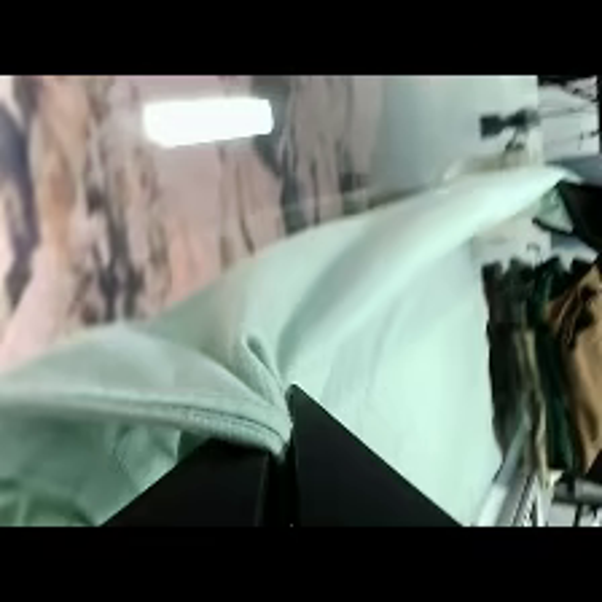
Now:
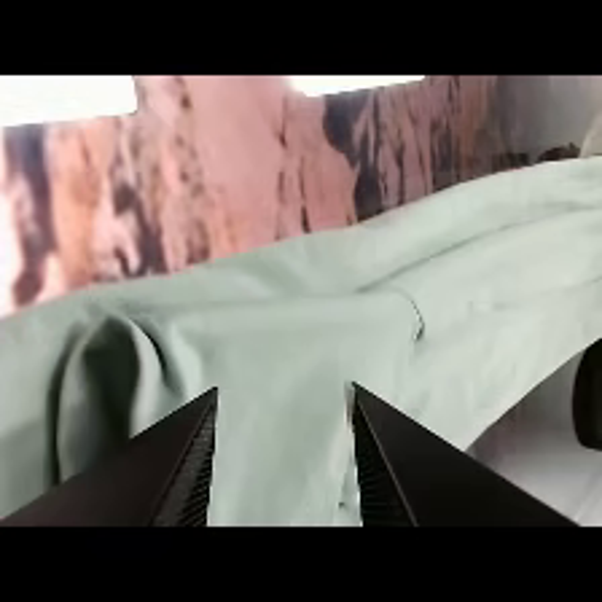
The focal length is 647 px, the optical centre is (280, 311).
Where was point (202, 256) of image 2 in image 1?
[161, 255]
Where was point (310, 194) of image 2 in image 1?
[245, 200]
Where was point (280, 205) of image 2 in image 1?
[222, 209]
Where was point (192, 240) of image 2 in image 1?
[152, 239]
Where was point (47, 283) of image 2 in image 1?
[34, 275]
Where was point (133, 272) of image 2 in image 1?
[105, 268]
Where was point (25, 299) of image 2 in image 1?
[17, 292]
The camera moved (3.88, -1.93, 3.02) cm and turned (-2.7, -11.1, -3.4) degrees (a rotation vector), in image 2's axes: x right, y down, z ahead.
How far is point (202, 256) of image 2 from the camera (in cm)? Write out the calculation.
In image 1: (161, 255)
Lens distortion: small
Without the rotation = (161, 255) rotated by (2.7, 11.1, 3.4) degrees = (292, 222)
Shift in x = 292 - 202 = 90 px
Pixels from centre = 292 - 280 = 12 px
Depth = (focal length * move right - pixels from centre * move ahead) / shift = (647 * 3.88 - 12 * 3.02) / 90 = (2510.36 - 36.24) / 90 = 2474.12 / 90 = 27.5 cm
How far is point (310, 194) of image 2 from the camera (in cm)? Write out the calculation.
In image 1: (245, 200)
Lens distortion: small
Without the rotation = (245, 200) rotated by (2.7, 11.1, 3.4) degrees = (379, 169)
Shift in x = 379 - 310 = 69 px
Pixels from centre = 379 - 280 = 99 px
Depth = (focal length * move right - pixels from centre * move ahead) / shift = (647 * 3.88 - 99 * 3.02) / 69 = (2510.36 - 298.98) / 69 = 2211.38 / 69 = 32.0 cm
